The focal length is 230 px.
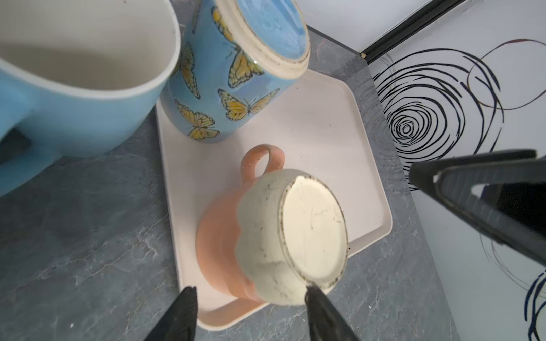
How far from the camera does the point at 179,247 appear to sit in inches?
6.88

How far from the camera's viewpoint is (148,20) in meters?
0.117

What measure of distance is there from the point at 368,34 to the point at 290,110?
1.306ft

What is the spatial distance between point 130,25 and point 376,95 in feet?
1.895

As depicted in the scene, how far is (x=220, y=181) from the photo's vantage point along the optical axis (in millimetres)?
221

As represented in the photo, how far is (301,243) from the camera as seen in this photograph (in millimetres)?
140

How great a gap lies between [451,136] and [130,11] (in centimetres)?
64.2

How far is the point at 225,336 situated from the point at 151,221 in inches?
4.30

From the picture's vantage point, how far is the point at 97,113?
87 mm

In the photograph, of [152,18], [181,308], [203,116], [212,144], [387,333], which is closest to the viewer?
[181,308]

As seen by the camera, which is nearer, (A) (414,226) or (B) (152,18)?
(B) (152,18)

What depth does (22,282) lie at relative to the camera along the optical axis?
4.66 inches

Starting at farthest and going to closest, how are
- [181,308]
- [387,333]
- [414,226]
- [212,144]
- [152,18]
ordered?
[414,226]
[387,333]
[212,144]
[152,18]
[181,308]

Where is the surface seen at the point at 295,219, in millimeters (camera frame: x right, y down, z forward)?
(13, 28, 142)

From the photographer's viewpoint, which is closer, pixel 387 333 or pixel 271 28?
pixel 271 28

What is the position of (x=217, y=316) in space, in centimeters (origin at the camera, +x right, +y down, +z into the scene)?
(-4.6, 11.1, 18.0)

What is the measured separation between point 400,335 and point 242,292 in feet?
1.100

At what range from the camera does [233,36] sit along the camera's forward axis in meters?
0.127

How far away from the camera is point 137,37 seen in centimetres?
12.4

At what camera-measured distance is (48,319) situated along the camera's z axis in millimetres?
122

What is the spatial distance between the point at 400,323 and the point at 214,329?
0.333m

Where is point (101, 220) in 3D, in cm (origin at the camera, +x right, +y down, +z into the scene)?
(-12.2, 3.3, 15.1)
